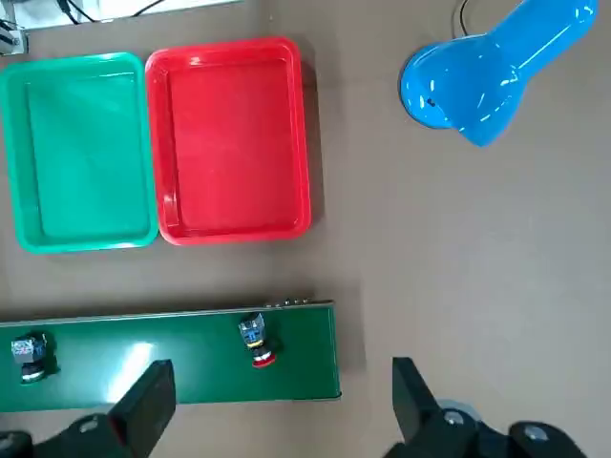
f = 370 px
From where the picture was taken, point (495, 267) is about 63.0 centimetres away.
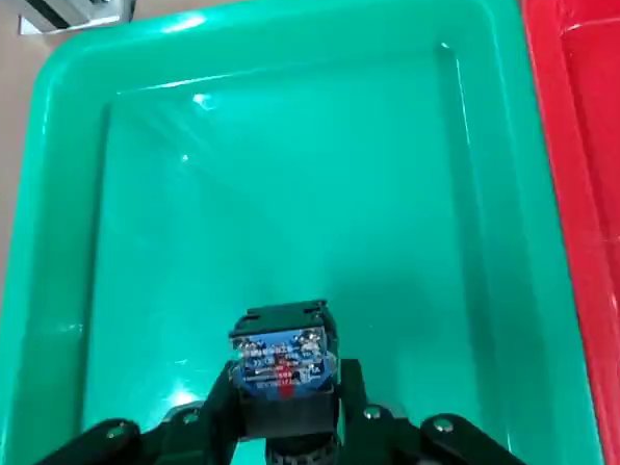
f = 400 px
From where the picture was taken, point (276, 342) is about 13.0 centimetres away.
